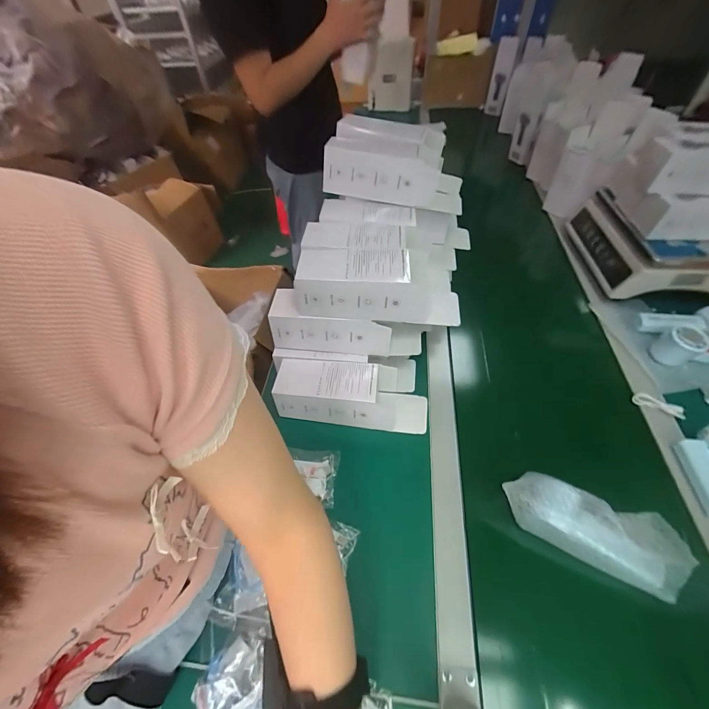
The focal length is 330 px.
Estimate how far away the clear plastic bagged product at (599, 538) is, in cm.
41.3
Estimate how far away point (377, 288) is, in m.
0.46
